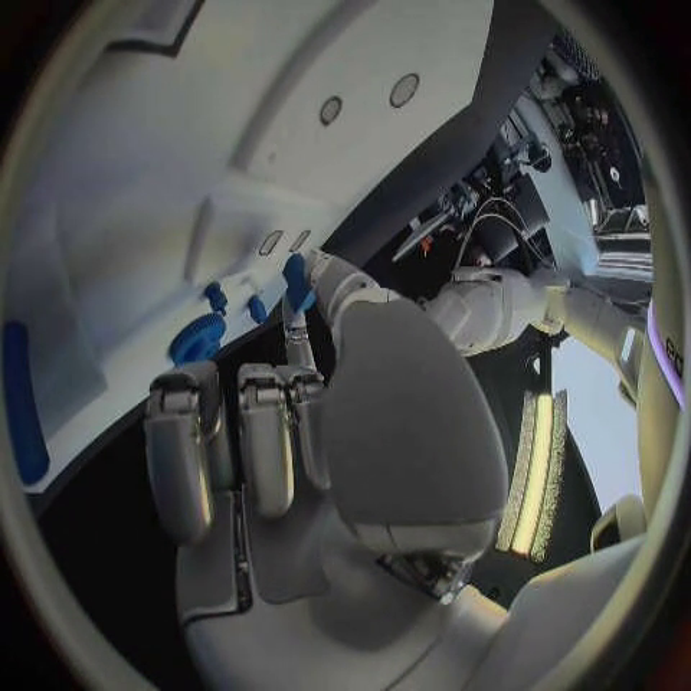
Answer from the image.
depth of point [461, 215] - 101.9 cm
point [298, 140] camera depth - 7.2 cm
point [190, 226] z distance from camera - 7.3 cm
depth reading for point [279, 141] - 6.7 cm
point [281, 200] z distance from camera - 10.5 cm
Euclidean distance point [233, 331] to point [219, 241] - 18.2 cm
measured depth of point [219, 241] - 9.1 cm
viewer distance to point [233, 331] - 25.0 cm
